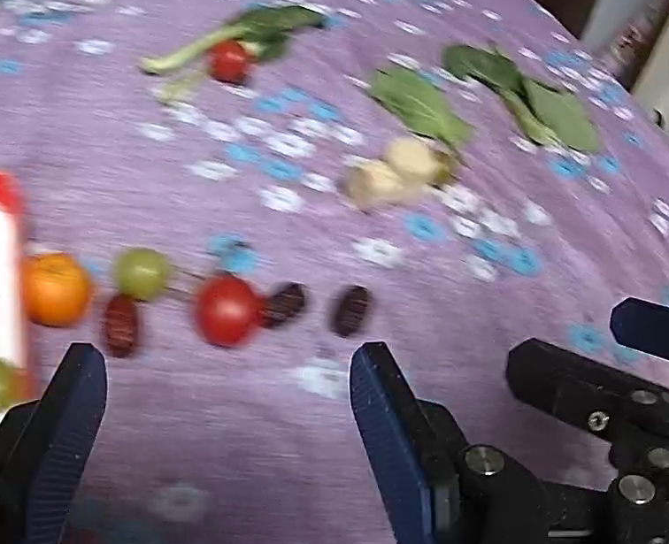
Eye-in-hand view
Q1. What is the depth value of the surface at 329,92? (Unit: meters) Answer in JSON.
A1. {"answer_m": 0.418}

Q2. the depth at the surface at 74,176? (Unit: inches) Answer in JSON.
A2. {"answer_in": 11.6}

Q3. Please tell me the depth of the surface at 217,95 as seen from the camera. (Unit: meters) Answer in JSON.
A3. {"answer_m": 0.381}

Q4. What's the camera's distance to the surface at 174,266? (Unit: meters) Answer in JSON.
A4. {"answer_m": 0.278}

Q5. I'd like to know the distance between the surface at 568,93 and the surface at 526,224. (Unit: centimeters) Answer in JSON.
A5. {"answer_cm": 25.8}

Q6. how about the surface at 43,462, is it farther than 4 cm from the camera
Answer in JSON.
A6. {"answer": true}

